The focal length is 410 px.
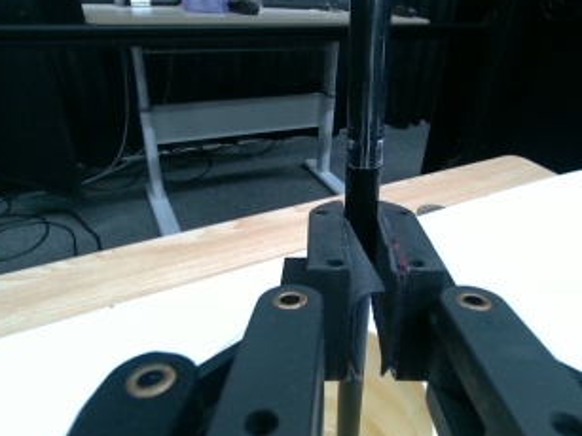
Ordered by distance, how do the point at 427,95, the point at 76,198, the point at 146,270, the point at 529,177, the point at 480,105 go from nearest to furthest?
the point at 146,270, the point at 529,177, the point at 480,105, the point at 76,198, the point at 427,95

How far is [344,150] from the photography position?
2.20 metres

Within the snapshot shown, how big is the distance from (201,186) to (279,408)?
1848mm

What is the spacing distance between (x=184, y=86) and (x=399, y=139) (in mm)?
1388

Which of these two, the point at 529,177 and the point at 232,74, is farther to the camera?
the point at 232,74

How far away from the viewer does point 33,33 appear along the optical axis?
0.81 meters

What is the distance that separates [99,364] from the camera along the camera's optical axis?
272 mm

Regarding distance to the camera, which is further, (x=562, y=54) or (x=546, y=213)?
(x=562, y=54)

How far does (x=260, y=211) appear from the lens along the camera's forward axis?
1.71m

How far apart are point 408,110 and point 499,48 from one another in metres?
1.29

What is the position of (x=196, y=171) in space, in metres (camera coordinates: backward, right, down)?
(-1.968, -0.442, -0.218)

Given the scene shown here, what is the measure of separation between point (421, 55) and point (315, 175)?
3.341 ft

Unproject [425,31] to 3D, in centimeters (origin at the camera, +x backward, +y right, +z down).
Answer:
(-118.0, 39.5, -54.8)

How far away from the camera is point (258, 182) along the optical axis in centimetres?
190.7

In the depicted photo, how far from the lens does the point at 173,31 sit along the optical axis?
0.91m

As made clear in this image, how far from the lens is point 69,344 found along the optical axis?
0.28 metres

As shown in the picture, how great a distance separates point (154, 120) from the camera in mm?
1547
